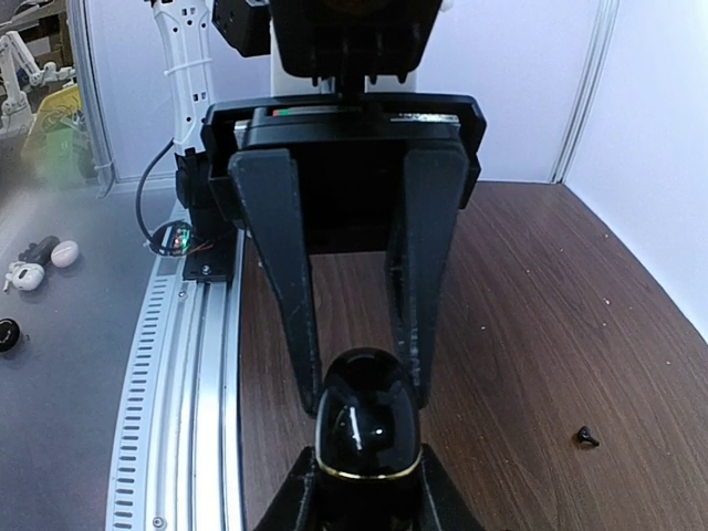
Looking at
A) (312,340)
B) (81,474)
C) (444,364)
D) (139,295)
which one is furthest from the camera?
(139,295)

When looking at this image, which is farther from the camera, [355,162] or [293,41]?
[355,162]

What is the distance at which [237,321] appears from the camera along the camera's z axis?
417 millimetres

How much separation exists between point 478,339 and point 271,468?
0.28m

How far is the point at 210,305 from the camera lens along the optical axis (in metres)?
0.43

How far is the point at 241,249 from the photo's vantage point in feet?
1.69

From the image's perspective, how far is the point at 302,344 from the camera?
97 millimetres

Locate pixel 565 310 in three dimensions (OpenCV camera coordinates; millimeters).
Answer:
(293, 67, 474)

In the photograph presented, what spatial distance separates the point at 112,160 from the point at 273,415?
598mm

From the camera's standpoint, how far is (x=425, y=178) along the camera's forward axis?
10.5cm

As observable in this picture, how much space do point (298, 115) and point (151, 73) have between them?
611 millimetres

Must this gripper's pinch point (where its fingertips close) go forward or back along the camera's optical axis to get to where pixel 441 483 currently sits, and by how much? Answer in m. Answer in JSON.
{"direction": "back", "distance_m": 0.024}

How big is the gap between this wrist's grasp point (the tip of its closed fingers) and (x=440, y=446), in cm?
27.1

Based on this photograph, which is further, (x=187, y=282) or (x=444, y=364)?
(x=187, y=282)

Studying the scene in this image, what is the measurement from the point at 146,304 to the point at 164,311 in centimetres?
3.0

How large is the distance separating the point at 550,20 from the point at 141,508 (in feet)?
3.20

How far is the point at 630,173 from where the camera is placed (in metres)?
0.61

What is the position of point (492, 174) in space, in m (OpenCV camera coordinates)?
(0.309, -0.205, 0.815)

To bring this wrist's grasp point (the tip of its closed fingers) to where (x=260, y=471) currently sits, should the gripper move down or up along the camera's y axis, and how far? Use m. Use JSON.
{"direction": "down", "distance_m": 0.130}

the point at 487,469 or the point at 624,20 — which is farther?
the point at 624,20

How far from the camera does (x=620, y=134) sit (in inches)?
24.66

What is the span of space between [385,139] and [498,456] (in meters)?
0.33

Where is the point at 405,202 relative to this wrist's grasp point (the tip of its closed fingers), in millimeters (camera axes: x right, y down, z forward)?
(11, -71, 12)

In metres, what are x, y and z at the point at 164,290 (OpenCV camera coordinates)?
(-0.252, 0.035, 0.439)

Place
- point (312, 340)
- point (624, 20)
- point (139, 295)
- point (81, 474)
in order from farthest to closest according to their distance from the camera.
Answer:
1. point (624, 20)
2. point (139, 295)
3. point (81, 474)
4. point (312, 340)

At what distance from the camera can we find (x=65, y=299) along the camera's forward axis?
405 millimetres

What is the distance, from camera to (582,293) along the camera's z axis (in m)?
0.51
